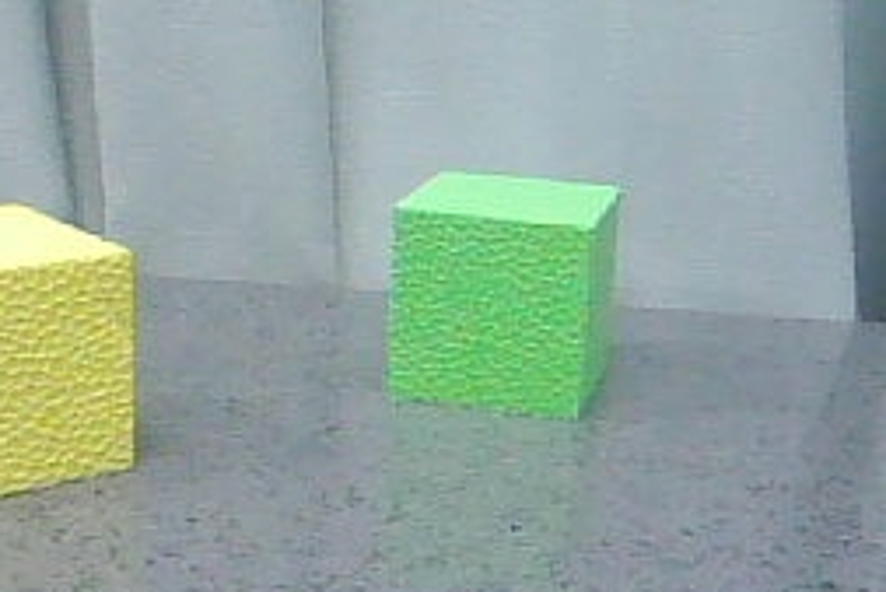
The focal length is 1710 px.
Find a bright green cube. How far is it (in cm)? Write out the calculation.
Pixel: (502, 299)
Endpoints: (394, 286), (607, 301)
Apparent size = √((607 − 394)² + (301 − 286)²) = 214 px
True size ≈ 6.4 cm
Depth = focal length × true size / apparent size = 1710 × 6.4 / 214 = 51.1 cm
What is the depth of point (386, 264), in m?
0.656
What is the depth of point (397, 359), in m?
0.522
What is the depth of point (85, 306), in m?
0.434
